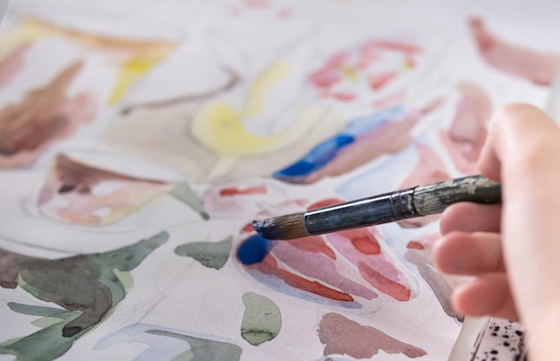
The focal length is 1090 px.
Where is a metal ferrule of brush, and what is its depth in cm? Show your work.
Location: (361, 212)
Edges: (304, 225), (413, 201)
Size in the image = √((413 - 304)² + (225 - 201)²) = 112 px
Actual size ≈ 4.3 cm
Depth = focal length × actual size / size in the image = 1090 × 4.3 / 112 = 41.8 cm
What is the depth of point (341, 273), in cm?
45.2
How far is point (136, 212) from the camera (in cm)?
48.9
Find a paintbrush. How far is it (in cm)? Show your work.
Location: (382, 208)
Edges: (257, 231), (500, 186)
Size in the image = √((500 - 257)² + (231 - 186)²) = 247 px
Actual size ≈ 9.3 cm
Depth = focal length × actual size / size in the image = 1090 × 9.3 / 247 = 41.0 cm
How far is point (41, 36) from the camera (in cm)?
61.1
